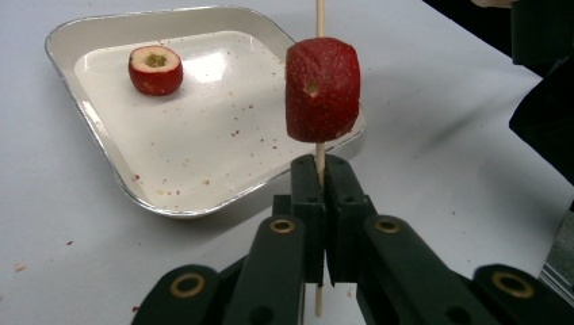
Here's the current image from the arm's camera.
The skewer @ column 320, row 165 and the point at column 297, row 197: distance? 0.6 in.
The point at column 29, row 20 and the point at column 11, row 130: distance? 3.8 in.
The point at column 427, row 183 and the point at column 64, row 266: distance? 7.9 in.
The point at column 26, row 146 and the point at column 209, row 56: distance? 4.8 in.
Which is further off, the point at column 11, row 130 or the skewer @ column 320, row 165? The point at column 11, row 130.
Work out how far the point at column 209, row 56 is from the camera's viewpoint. 8.3 in.
